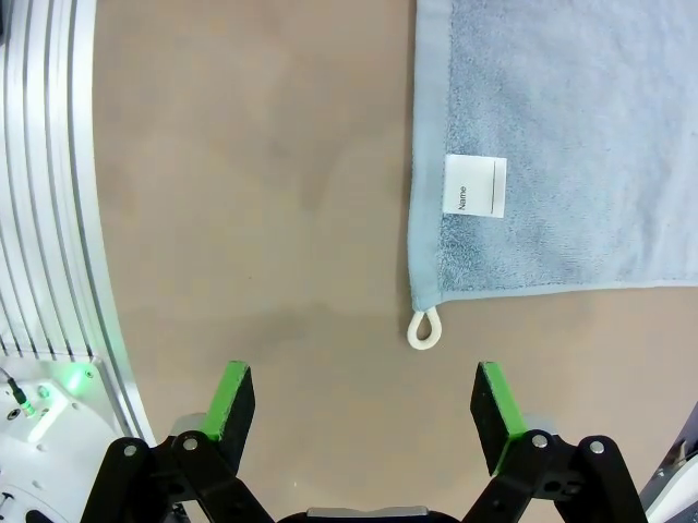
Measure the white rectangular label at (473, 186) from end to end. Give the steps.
True span ≈ 3.2 cm
Endpoints: (472, 215), (476, 156)
Span in the image = √((476 - 472)² + (215 - 156)²) = 59 px
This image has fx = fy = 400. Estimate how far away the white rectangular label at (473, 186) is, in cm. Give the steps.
Depth = focal length × true span / span in the image = 400 × 3.2 / 59 = 21.7 cm
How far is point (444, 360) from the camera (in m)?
0.247
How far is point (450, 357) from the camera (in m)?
0.247
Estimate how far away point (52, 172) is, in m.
0.296
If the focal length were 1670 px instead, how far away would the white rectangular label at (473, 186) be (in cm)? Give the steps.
Depth = focal length × true span / span in the image = 1670 × 3.2 / 59 = 90.6 cm
